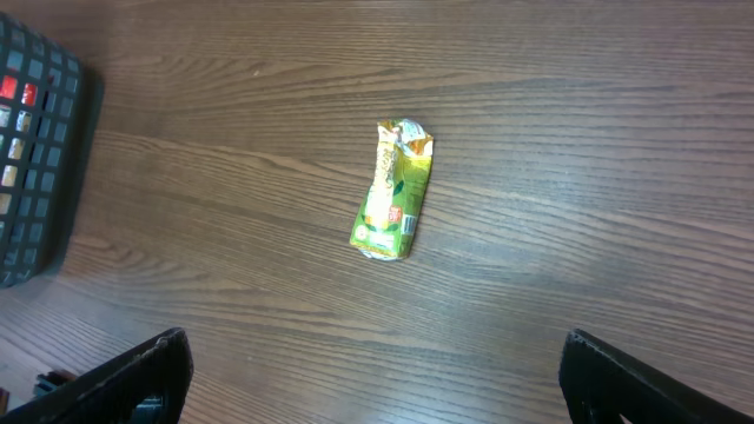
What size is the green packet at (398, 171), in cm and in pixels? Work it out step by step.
Physical size: about 14.1 cm
Edge pixels: (376, 258), (411, 120)
Size in the image = sqrt((411 - 376)^2 + (258 - 120)^2) = 142 px
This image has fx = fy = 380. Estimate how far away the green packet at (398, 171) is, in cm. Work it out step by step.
Depth = focal length * physical size / size in the image = 380 * 14.1 / 142 = 37.7 cm
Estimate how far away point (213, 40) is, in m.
0.530
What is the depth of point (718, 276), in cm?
31.6
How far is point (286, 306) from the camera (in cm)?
44.6
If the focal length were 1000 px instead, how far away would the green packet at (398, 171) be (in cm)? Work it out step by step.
Depth = focal length * physical size / size in the image = 1000 * 14.1 / 142 = 99.3 cm
